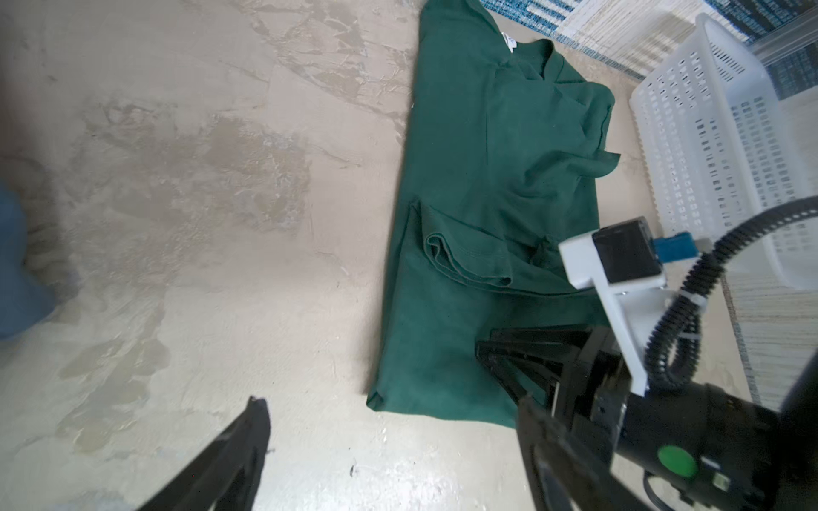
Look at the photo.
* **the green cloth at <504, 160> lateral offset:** right: 0.130 meters
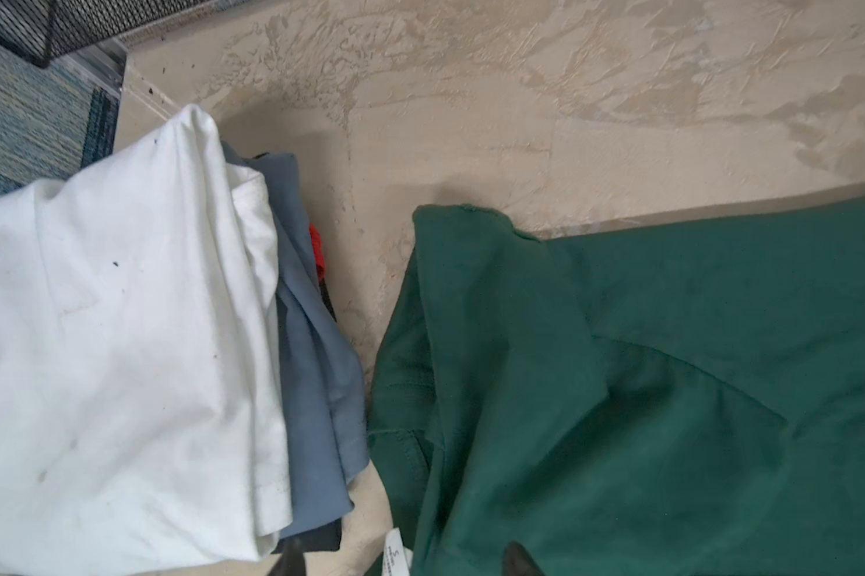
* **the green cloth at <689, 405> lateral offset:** right: 0.138 meters
